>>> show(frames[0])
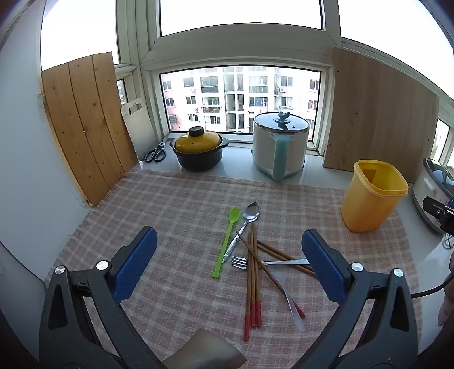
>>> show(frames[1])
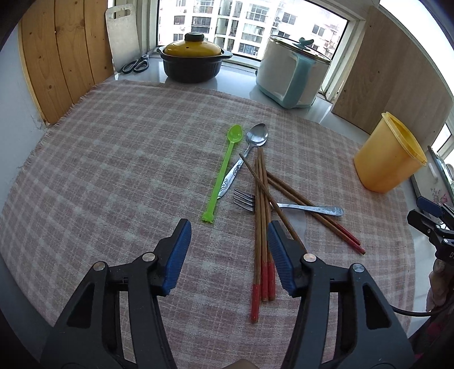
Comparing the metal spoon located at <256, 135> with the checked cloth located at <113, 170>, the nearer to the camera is the checked cloth.
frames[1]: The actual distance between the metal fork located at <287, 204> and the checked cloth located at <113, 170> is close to 9.9 in.
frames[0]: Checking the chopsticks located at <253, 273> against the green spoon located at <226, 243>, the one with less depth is the chopsticks.
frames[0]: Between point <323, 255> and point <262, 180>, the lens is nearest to point <323, 255>.
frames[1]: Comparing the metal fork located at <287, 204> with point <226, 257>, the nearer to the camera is point <226, 257>.
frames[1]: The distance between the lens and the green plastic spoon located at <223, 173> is 9.4 in.
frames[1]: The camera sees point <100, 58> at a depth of 11.8 in.
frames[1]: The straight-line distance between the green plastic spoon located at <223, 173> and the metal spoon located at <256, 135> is 3.8 in.
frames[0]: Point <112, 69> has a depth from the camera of 15.6 in.
